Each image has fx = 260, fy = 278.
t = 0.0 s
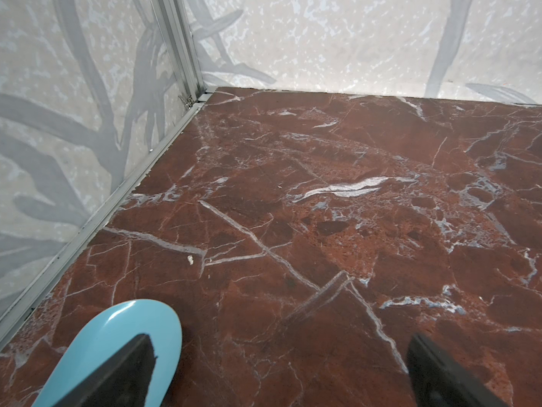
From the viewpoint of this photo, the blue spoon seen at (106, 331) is 6.5 in away.
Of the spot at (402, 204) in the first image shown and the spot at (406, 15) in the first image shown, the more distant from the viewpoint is the spot at (406, 15) in the first image shown.
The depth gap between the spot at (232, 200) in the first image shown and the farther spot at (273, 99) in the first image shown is 5.0 in.
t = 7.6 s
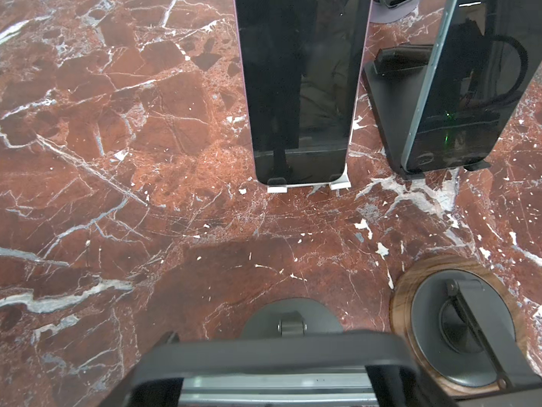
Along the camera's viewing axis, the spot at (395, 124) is 9.2 in out.
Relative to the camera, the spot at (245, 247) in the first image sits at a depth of 8.6 in.
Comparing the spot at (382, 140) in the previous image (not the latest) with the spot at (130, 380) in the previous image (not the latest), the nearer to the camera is the spot at (130, 380) in the previous image (not the latest).
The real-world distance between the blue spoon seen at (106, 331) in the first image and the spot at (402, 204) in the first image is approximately 9.6 in.
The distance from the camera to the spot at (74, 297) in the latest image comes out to 8.5 in.
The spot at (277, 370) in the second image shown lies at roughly 2.6 in from the camera.
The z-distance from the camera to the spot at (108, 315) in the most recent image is 8.2 in.
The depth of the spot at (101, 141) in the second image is 10.1 in.
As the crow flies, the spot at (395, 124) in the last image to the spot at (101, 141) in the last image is 11.1 in.
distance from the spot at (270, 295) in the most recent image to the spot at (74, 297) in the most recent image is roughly 6.3 in
